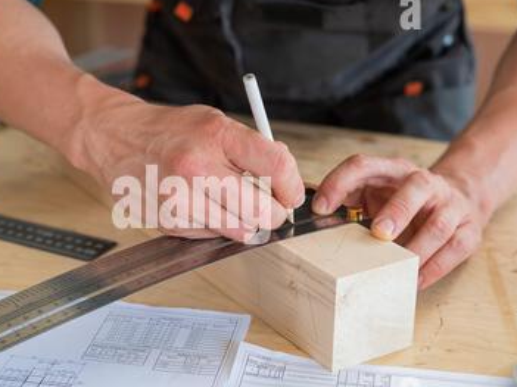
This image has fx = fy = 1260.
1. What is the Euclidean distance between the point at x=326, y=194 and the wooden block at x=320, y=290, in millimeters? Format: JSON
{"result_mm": 106}
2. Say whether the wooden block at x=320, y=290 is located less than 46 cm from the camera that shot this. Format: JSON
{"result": false}
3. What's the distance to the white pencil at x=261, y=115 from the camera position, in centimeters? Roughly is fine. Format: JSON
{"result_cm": 89}
